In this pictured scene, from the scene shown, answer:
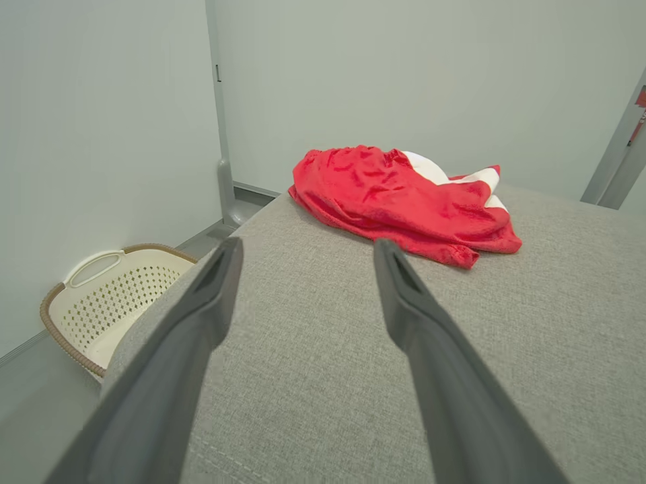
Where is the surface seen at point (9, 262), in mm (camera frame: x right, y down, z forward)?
(-478, 32, 452)

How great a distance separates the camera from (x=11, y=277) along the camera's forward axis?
46.3 cm

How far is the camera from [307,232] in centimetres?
35.7

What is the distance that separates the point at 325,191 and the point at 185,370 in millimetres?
299

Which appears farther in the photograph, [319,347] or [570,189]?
[570,189]

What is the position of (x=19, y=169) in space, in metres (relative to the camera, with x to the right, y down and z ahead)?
(-0.438, -0.105, 0.427)

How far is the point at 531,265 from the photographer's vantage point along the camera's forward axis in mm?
321

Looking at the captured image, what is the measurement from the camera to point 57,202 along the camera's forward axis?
1.601ft

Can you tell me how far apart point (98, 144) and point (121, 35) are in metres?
0.181

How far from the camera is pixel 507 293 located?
0.950 ft

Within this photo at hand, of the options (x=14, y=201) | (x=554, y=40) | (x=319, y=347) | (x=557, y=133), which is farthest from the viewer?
(x=557, y=133)

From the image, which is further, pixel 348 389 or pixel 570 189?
pixel 570 189

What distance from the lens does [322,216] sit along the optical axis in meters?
0.354

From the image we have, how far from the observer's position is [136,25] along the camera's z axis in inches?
19.92

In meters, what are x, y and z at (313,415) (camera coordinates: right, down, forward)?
(-0.006, 0.110, 0.210)

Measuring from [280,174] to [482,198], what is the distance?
0.734 metres

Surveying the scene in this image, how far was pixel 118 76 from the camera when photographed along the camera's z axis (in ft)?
1.669

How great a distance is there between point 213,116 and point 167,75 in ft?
0.498

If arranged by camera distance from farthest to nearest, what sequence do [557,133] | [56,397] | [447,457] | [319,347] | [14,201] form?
1. [557,133]
2. [56,397]
3. [14,201]
4. [319,347]
5. [447,457]

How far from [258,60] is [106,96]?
462mm

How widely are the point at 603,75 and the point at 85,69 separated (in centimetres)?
90.2

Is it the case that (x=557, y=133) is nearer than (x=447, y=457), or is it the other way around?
(x=447, y=457)

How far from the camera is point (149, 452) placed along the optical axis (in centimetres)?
5.3
